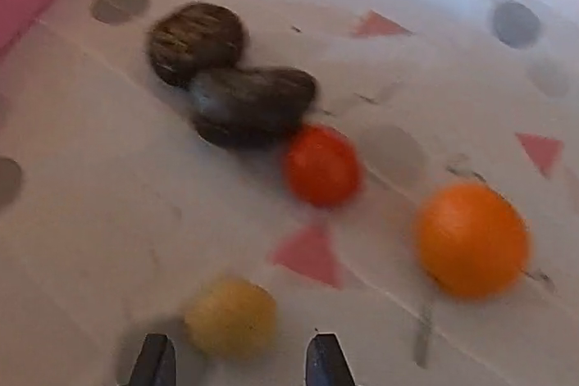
1. Please work out how wide the small yellow fruit is. (in millimetres)
29 millimeters
2. please estimate depth for the small yellow fruit
(in millimetres)
146 millimeters
3. Could you tell me the width of the red tomato, in millimetres?
29 millimeters
4. What depth does the camera see the red tomato at, in millimetres?
174 millimeters
5. how far between the red tomato at (322, 165) and the small yellow fruit at (232, 319)
(in millimetres)
64 millimeters
